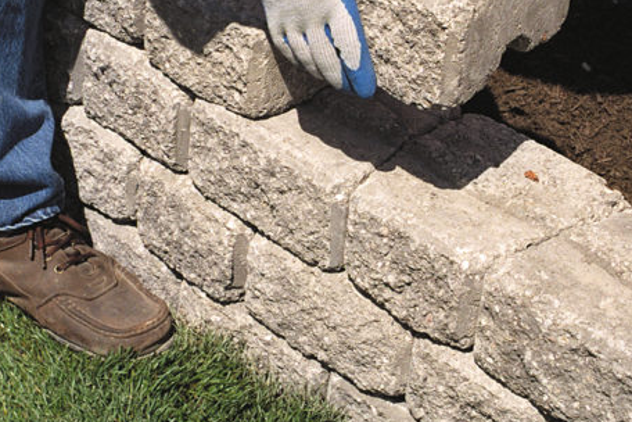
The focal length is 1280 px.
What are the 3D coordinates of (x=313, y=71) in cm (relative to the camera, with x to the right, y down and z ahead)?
(0, -26, 239)

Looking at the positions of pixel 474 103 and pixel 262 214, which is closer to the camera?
pixel 262 214

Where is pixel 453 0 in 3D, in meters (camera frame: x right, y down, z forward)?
(0.24, -0.36, 2.22)

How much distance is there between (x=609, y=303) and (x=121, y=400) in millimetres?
1017

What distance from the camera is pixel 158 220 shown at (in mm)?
2874

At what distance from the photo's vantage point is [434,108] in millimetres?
2397

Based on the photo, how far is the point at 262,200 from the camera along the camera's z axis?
8.56ft

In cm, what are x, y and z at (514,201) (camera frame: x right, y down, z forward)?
(38, -2, 249)

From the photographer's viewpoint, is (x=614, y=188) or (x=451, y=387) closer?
(x=451, y=387)

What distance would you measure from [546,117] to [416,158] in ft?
2.12

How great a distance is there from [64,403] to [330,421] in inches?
22.0

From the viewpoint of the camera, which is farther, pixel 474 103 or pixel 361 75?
pixel 474 103

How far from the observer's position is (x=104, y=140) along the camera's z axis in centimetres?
292

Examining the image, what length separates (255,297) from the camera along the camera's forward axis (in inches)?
109

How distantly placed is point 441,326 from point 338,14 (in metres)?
0.62

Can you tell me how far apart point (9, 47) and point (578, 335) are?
48.7 inches

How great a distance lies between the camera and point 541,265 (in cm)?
234

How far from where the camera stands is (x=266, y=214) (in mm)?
2618

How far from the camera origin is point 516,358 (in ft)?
7.73

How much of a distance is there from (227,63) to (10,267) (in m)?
0.70

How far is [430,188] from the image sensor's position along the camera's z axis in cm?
249
